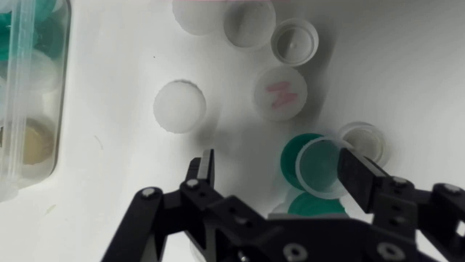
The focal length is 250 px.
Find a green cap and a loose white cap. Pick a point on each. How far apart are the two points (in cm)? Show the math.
Green cap: at (290, 160), depth ≈ 17.8 cm
Loose white cap: at (180, 106), depth ≈ 18.8 cm
Difference in the image plane ≈ 9.0 cm
Depth difference = 18.8 − 17.8 = 1.0 cm
Total distance = √(difference in the image plane² + depth difference²) = √(9.0² + 1.0²) = 9.1 cm
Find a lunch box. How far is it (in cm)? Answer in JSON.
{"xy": [20, 91], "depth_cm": 17.4}
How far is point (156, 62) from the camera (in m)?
0.20
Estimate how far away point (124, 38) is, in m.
0.20
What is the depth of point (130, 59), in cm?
20.2
